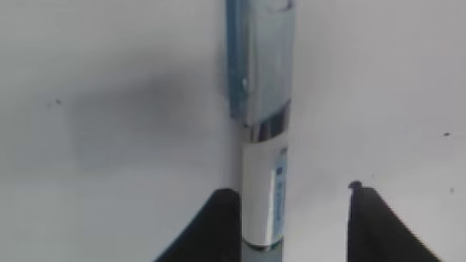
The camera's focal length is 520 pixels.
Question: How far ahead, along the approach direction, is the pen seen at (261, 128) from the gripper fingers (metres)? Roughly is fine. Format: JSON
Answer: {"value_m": 0.01}

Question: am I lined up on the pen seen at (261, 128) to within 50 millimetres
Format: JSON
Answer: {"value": true}

